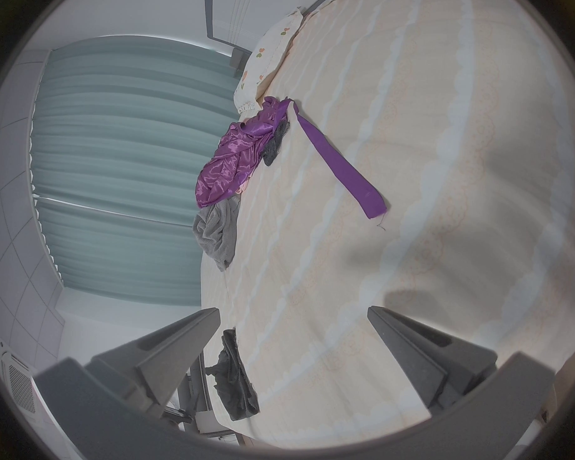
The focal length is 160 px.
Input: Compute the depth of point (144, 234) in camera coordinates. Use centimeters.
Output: The camera is 148.9 centimeters from point (144, 234).
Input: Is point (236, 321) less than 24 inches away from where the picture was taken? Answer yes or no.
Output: Yes
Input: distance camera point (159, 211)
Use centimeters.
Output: 143.4 centimeters from the camera.
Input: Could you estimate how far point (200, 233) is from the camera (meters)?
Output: Its depth is about 0.441 meters.
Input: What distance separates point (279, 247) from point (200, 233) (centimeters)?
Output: Just about 32.3 centimeters.
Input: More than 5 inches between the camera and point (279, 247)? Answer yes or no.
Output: Yes
